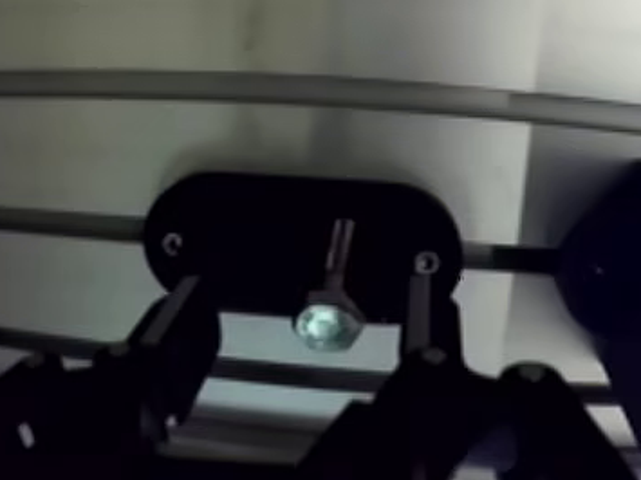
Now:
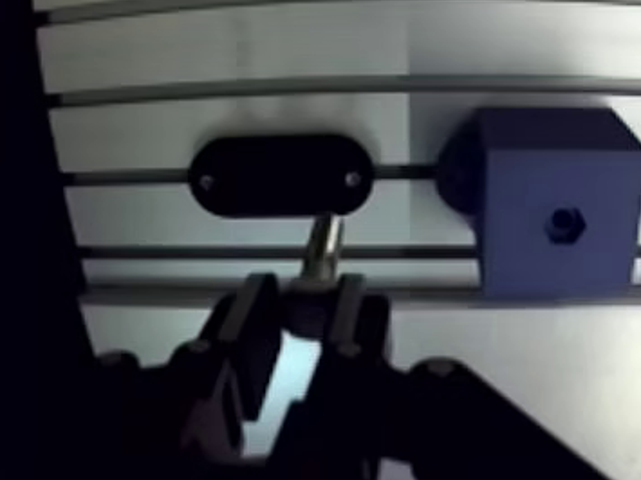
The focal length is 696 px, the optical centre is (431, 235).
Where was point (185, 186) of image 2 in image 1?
[137, 248]
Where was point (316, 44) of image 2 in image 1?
[386, 24]
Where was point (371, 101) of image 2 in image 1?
[468, 133]
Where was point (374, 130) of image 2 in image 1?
[468, 183]
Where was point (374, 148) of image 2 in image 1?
[465, 214]
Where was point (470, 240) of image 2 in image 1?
[599, 377]
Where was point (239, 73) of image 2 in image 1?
[247, 61]
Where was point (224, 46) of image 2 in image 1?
[228, 13]
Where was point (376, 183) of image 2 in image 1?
[463, 273]
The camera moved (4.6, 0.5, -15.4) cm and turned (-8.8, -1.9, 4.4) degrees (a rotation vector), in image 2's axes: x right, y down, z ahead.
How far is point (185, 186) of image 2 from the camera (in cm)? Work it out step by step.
Match in image 1: (137, 248)
Lens distortion: too large to triangulate
Depth ≈ 38.1 cm
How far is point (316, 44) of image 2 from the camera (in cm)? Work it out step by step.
Match in image 1: (386, 24)
Lens distortion: too large to triangulate
Depth ≈ 34.7 cm
